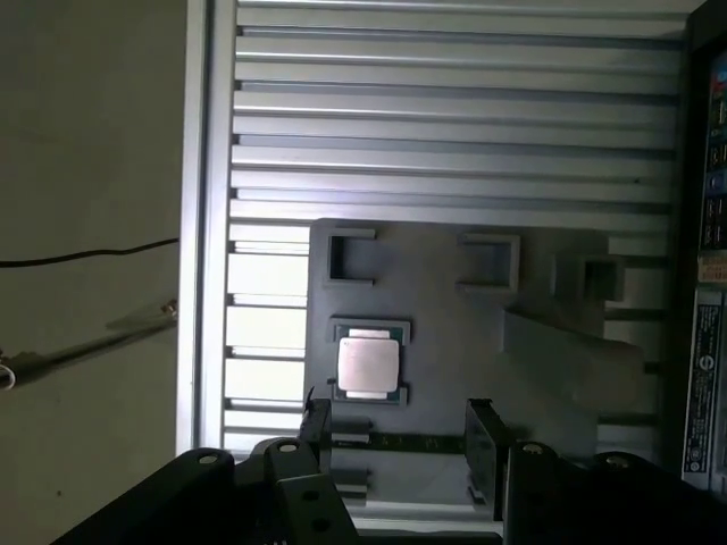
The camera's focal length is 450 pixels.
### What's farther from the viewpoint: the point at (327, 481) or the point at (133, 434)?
point at (133, 434)

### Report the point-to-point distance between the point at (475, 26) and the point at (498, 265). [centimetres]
17.6

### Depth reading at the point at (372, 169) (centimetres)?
33.1

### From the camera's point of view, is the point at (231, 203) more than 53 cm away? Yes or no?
No.

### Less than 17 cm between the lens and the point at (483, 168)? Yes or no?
No.

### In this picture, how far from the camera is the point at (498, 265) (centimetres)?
31.4

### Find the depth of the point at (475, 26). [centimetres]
32.6

